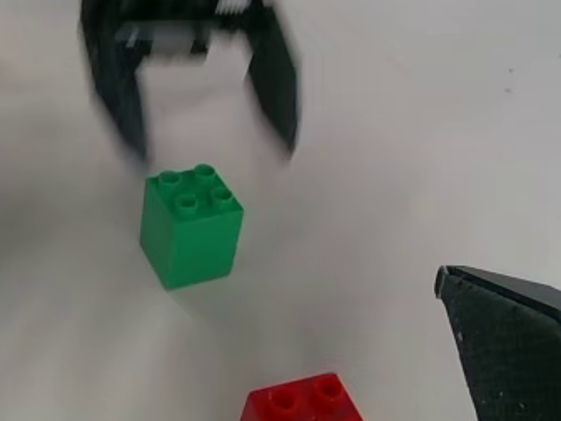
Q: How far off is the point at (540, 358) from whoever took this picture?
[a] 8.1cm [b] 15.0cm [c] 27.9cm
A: a
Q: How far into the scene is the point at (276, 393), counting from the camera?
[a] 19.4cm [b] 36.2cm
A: a
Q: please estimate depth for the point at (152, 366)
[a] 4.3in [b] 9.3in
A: b
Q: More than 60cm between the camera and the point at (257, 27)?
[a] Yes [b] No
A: b
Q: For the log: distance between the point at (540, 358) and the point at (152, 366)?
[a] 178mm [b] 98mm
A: a
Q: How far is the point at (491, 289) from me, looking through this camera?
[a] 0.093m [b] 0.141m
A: a
